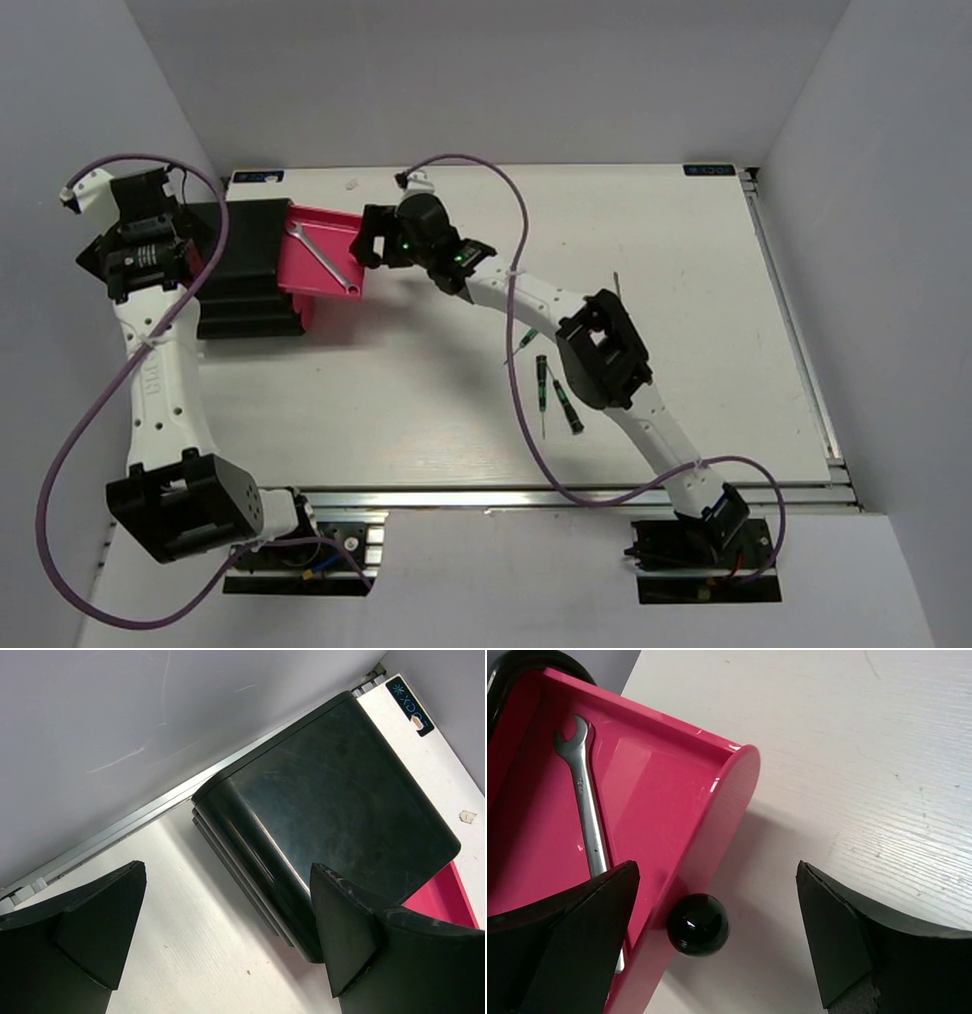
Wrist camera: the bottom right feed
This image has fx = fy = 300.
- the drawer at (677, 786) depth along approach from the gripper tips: 4.9 cm
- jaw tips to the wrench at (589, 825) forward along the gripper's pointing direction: 4.1 cm
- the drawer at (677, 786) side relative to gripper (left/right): Left
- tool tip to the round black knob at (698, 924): 2.9 cm
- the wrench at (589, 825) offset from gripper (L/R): Left by 8.2 cm
